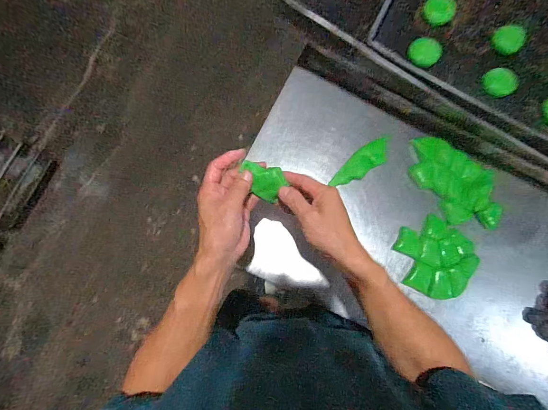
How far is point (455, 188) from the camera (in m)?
0.545
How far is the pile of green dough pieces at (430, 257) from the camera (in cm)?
55.0
